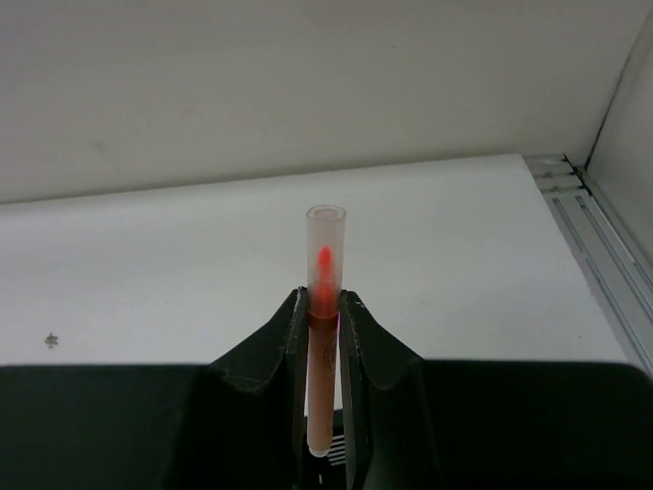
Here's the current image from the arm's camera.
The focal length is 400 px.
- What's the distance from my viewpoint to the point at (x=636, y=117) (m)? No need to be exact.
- 0.49 m
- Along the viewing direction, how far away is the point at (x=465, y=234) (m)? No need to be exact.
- 0.49 m
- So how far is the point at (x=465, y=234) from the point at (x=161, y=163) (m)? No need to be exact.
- 0.45 m
